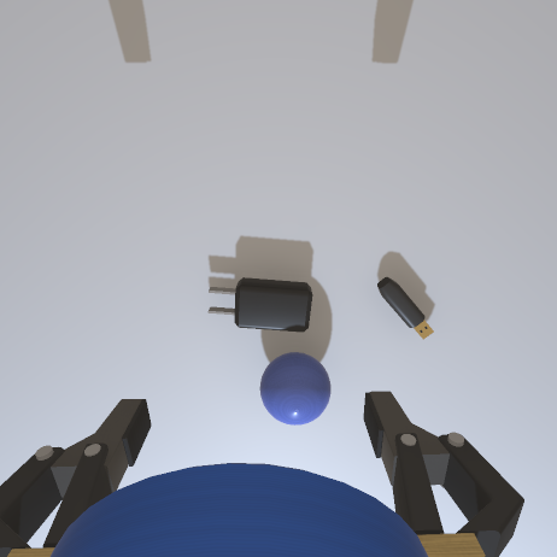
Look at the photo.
Question: Work out how far the plug at <404, 306> is from the camera's viewpoint. Reply in plain English.
Answer: The plug at <404, 306> is at a depth of 20.5 centimetres.

Question: Work out how far the ball at <295, 388> is from the camera's viewpoint. Reply in plain English.
Answer: The ball at <295, 388> is at a depth of 19.2 centimetres.

Question: Work out how far pixel <531, 432> is from the camera's viewpoint. Reply in plain English.
Answer: Pixel <531, 432> is at a depth of 24.8 centimetres.

Question: Work out how far pixel <11, 335> is from the camera's viewpoint. Reply in plain English.
Answer: Pixel <11, 335> is at a depth of 22.7 centimetres.

Question: Work out how far pixel <340, 376> is from the camera's viewpoint. Reply in plain English.
Answer: Pixel <340, 376> is at a depth of 23.5 centimetres.

Question: Work out how far pixel <447, 521> is from the camera's viewpoint. Reply in plain English.
Answer: Pixel <447, 521> is at a depth of 27.6 centimetres.

